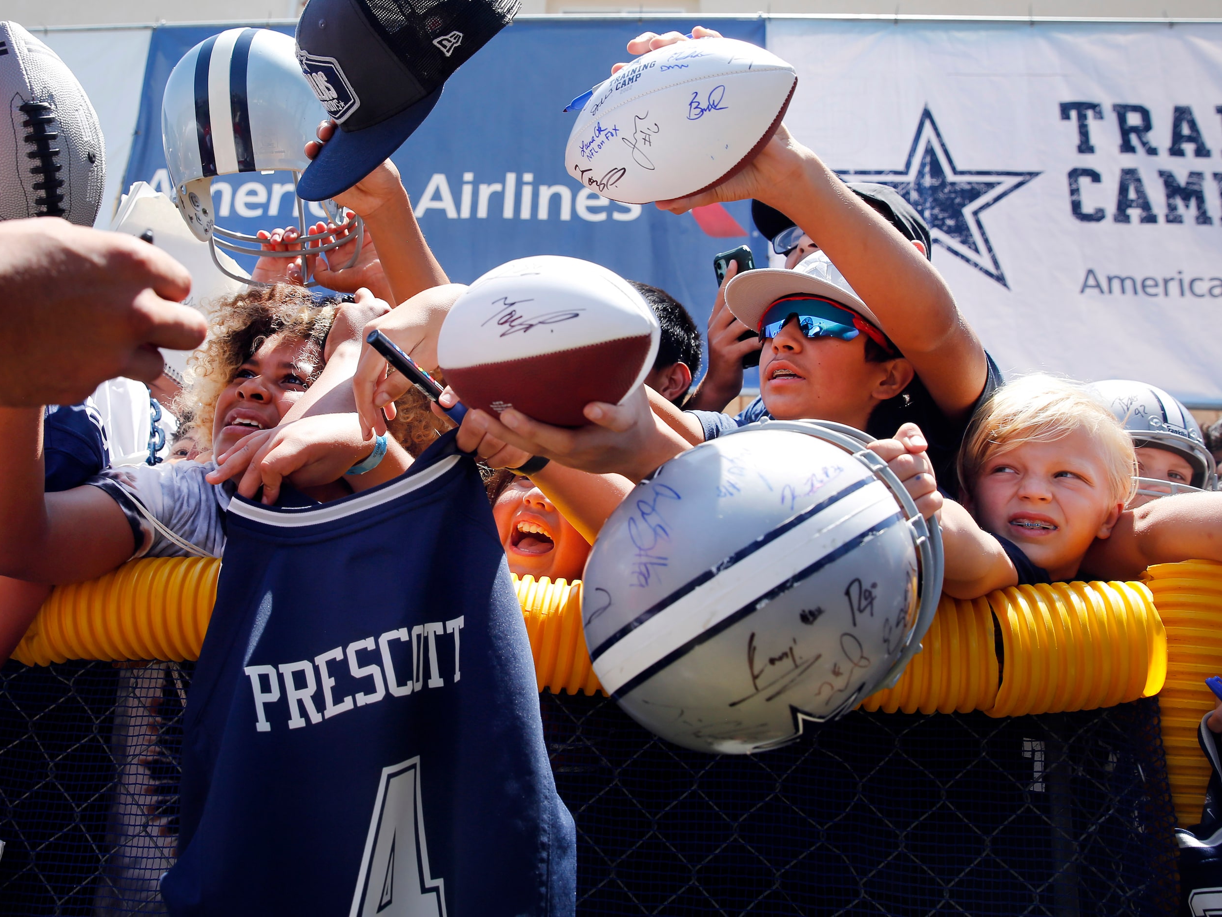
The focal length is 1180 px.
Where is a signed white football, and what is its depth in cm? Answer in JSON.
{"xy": [678, 119], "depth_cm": 128.4}
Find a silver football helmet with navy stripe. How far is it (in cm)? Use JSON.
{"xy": [761, 585], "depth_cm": 102.9}
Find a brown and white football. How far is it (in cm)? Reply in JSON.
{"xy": [547, 339], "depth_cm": 106.8}
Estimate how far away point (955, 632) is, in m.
1.24
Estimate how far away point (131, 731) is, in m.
1.40
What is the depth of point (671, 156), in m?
1.29
